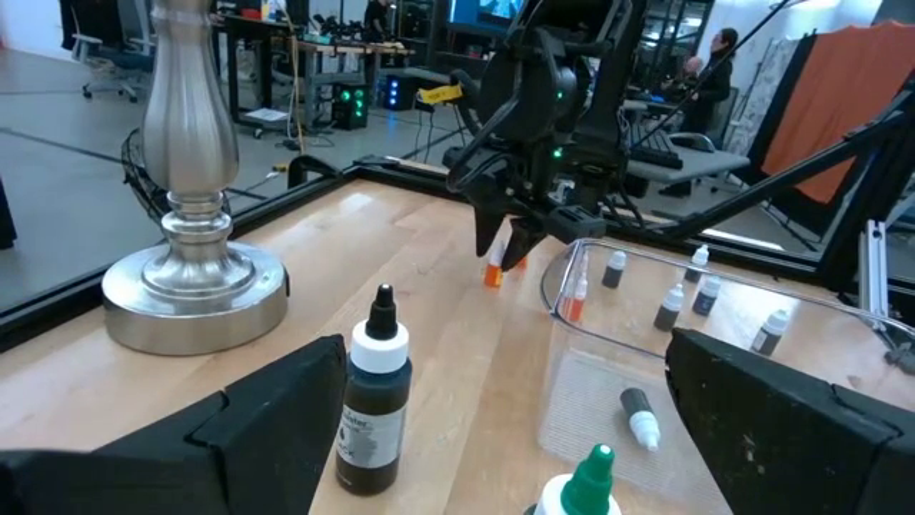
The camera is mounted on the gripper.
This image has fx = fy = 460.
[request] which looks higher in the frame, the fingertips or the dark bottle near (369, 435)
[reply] the fingertips
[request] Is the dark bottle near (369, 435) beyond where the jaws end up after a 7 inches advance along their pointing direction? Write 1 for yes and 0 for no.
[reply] 0
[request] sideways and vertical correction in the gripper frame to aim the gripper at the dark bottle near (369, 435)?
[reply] 5.6 centimeters left and 10.5 centimeters down
